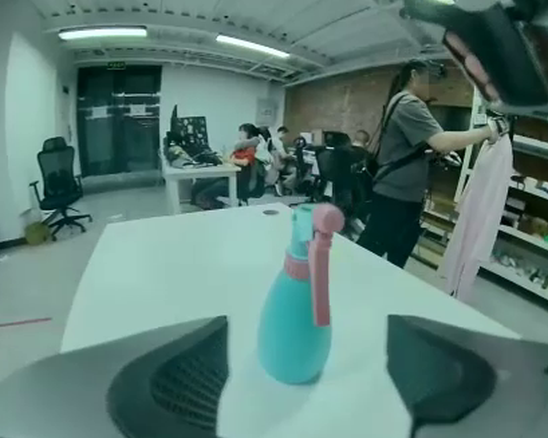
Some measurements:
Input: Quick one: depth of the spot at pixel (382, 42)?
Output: 8.2 feet
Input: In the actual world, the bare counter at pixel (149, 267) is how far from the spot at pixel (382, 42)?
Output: 14.2 feet
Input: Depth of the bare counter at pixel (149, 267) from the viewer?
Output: 1.3 feet
